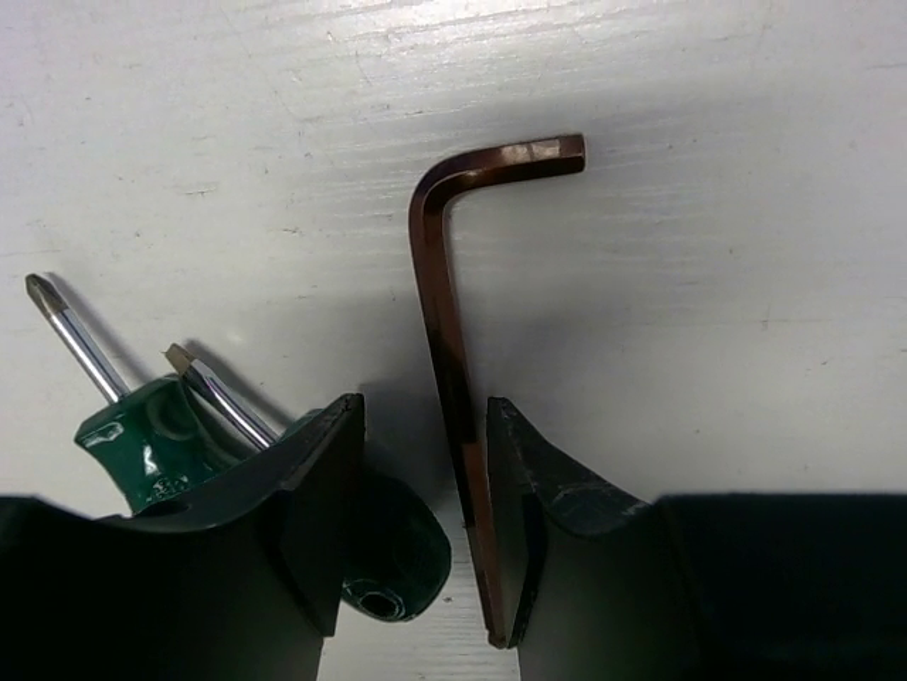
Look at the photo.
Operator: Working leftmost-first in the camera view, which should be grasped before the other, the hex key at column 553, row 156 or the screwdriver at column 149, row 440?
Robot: the screwdriver
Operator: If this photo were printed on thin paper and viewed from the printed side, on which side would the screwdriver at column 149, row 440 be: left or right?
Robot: left
